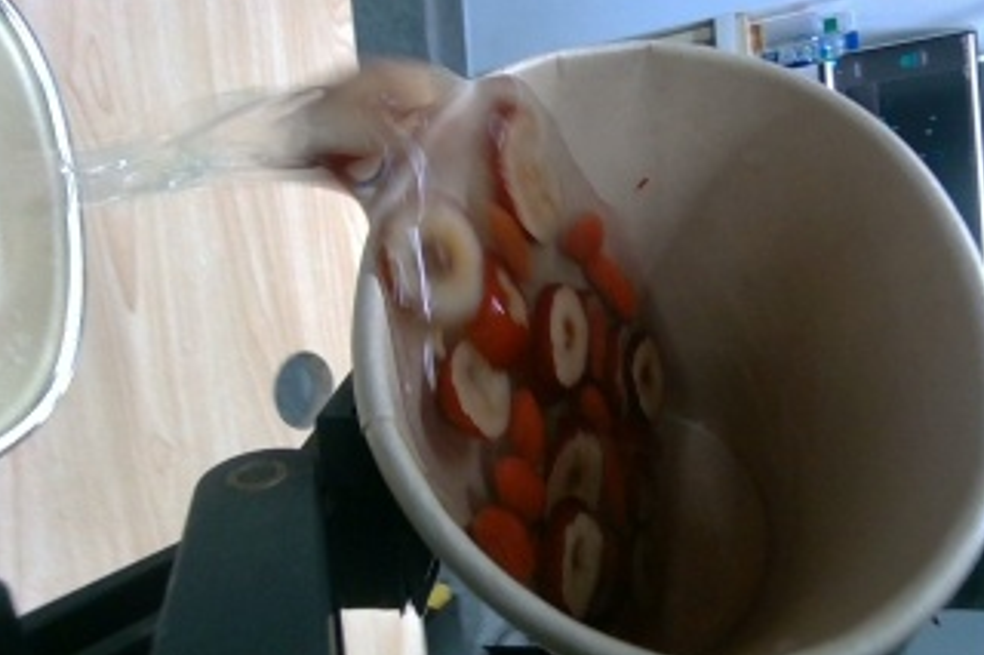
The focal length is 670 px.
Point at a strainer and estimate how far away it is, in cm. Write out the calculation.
Location: (29, 244)
Edges: (10, 1), (10, 447)
Span in pixels = 447 − 1 = 446 px
Real span ≈ 11.8 cm
Depth = focal length × real span ÷ span in pixels = 670 × 11.8 ÷ 446 = 17.7 cm
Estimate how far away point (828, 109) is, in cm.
10.9
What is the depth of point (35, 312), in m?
0.187
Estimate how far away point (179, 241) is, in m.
0.355
